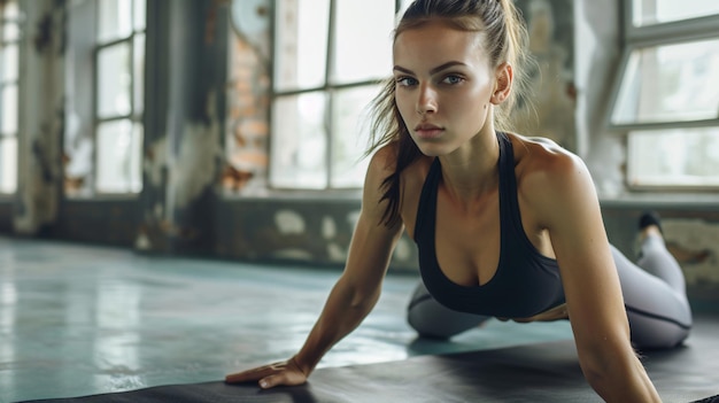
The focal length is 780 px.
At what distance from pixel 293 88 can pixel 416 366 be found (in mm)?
4032

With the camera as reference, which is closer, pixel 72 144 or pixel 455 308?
pixel 455 308

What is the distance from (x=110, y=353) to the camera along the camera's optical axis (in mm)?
2383

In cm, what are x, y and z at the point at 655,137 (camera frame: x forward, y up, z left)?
(397, 33, -150)

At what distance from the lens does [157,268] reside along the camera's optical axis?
5.36 meters

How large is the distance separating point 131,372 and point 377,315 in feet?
4.42

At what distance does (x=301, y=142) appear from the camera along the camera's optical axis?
5.87 m

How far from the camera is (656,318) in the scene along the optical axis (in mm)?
2314

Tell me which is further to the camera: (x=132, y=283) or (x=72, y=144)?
(x=72, y=144)

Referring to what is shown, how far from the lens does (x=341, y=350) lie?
2.46m

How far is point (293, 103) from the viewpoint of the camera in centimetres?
594

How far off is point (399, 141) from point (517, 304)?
47 cm

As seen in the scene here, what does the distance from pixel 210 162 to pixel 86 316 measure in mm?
3381

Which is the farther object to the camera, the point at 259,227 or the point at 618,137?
the point at 259,227

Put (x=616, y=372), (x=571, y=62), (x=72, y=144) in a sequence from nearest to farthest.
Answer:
(x=616, y=372), (x=571, y=62), (x=72, y=144)

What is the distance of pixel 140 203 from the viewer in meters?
6.63

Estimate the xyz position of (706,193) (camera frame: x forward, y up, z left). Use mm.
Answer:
(3699, 38, -1641)

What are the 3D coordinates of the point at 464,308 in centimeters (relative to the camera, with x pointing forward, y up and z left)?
(192, -26, -26)

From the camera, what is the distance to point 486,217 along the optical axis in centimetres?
175

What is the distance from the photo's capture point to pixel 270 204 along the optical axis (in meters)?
5.83

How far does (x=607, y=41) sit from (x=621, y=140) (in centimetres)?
52

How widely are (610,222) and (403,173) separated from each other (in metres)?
2.24

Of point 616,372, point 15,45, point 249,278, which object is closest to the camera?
point 616,372
